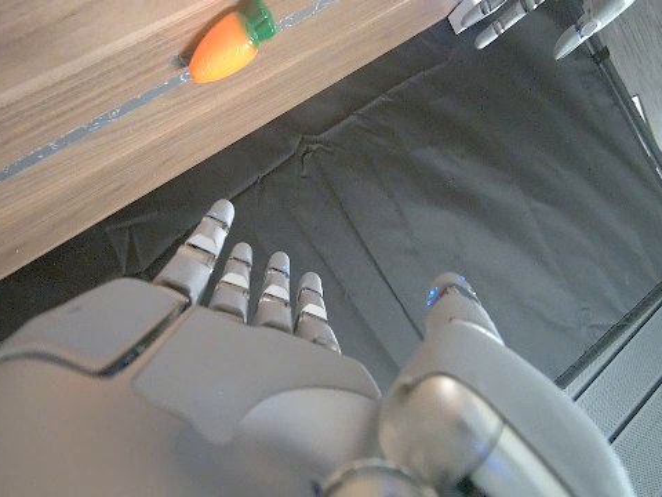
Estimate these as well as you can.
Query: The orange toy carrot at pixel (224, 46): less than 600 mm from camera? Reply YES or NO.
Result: YES
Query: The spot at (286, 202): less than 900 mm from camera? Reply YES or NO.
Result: YES
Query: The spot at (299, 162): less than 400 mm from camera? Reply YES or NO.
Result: NO
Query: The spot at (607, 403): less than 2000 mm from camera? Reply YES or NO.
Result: YES
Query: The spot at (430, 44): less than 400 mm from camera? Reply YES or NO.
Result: NO
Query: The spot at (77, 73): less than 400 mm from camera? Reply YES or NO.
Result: YES
